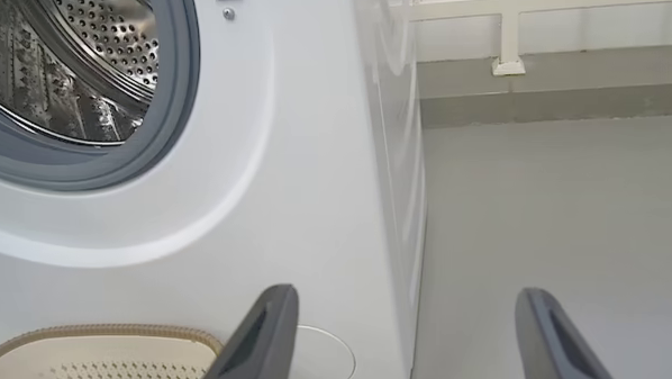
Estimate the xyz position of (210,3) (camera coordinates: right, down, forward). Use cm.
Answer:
(-9.1, -13.6, 42.3)

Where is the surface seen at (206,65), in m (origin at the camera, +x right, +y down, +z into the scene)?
(-0.101, -0.097, 0.451)

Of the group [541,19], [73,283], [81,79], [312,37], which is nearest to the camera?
[312,37]

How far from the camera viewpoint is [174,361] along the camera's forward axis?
601 mm

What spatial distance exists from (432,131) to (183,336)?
0.793 metres

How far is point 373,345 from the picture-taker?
56.3cm

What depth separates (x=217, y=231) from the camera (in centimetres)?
51.8

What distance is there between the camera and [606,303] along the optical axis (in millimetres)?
697

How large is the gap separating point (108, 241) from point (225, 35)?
257 millimetres

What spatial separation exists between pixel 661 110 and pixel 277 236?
981 mm

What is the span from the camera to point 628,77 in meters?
1.144

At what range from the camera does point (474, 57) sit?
1315 millimetres

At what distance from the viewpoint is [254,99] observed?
1.495 feet

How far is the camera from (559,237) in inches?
32.60

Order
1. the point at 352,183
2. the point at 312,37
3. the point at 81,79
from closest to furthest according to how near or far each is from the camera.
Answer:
1. the point at 312,37
2. the point at 352,183
3. the point at 81,79

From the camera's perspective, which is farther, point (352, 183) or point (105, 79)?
point (105, 79)

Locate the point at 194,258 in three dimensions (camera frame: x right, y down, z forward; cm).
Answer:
(-13.3, 6.5, 54.0)

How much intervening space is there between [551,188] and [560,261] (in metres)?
0.207

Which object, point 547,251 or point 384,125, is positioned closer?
point 384,125

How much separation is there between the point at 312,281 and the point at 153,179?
0.173 meters

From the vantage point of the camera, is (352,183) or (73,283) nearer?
(352,183)

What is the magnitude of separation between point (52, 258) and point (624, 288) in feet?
2.252

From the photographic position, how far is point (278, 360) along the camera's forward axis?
0.089 metres
